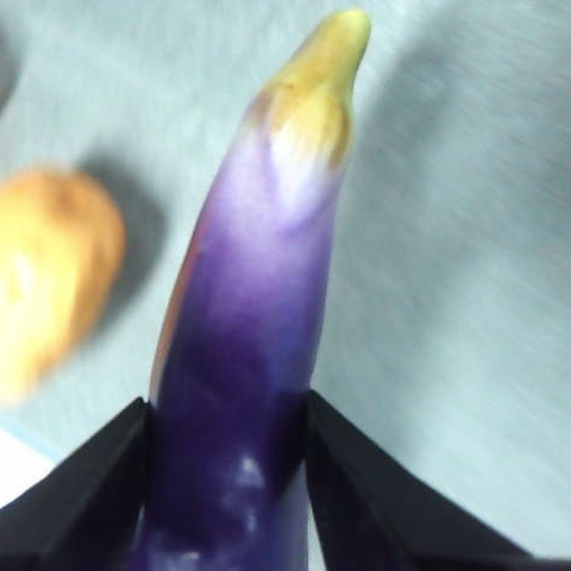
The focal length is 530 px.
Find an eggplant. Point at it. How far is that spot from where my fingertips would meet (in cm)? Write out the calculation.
Where the fingertips would meet: at (226, 412), depth ≈ 12.3 cm
Eggplant: at (227, 499), depth ≈ 9.6 cm
Forward = object depth - fingertip depth = 9.6 - 12.3 = -2.7 cm
Right of the fingertips ≈ 0.0 cm
Down from the fingertips ≈ 0.9 cm
Distance = √(forward² + right² + down²) = √((-2.7)² + 0.0² + 0.9²) = 2.8 cm
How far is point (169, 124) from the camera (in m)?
0.217
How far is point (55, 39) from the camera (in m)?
0.220
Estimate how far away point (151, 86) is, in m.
0.216
